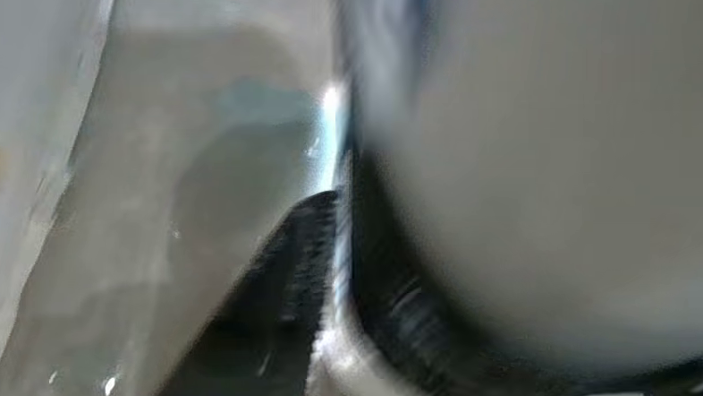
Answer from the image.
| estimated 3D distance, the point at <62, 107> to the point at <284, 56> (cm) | 10 |
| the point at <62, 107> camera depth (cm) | 25 |
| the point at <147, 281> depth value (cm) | 24 |
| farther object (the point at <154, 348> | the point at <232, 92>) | point at <232, 92> |
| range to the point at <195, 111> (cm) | 27 |
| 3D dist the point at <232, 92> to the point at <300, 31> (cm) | 5 |
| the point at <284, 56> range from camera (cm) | 29 |
